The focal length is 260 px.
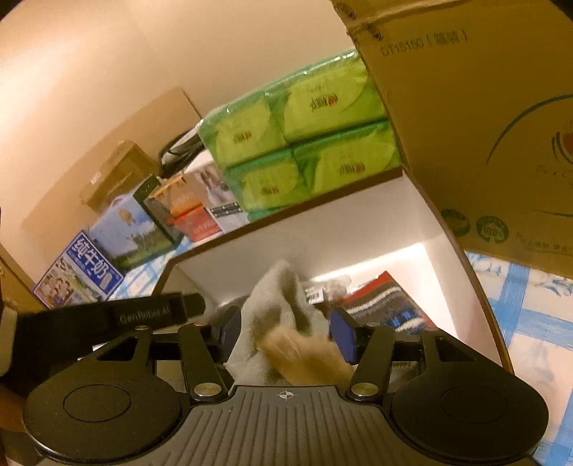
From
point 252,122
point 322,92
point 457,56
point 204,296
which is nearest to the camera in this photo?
point 457,56

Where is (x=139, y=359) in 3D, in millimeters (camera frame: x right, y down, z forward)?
(-43, 33, 65)

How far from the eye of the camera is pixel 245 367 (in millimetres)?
243

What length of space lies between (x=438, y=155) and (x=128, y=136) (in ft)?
5.460

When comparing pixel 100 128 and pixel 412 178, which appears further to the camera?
pixel 100 128

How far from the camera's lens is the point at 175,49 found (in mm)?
1159

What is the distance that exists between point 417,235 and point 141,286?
0.671 m

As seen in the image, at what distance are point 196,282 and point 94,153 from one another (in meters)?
1.410

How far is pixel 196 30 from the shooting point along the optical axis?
96.9 centimetres

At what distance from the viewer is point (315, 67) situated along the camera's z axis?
0.245 metres

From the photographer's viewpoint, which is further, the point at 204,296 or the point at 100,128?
the point at 100,128

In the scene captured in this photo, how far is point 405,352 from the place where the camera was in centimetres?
7.9

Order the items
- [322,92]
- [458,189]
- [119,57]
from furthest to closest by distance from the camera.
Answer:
[119,57] > [322,92] > [458,189]

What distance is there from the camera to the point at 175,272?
0.376 meters

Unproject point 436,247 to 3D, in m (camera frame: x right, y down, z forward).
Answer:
(0.148, 0.000, 0.234)

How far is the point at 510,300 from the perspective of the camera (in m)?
0.195

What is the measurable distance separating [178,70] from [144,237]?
1250mm

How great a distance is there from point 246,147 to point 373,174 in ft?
0.592

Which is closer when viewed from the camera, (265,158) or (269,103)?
(269,103)

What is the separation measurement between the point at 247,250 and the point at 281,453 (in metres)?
0.314

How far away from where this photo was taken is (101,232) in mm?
710

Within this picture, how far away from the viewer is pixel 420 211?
9.80 inches

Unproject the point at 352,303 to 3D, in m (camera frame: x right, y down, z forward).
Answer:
(0.075, 0.062, 0.289)
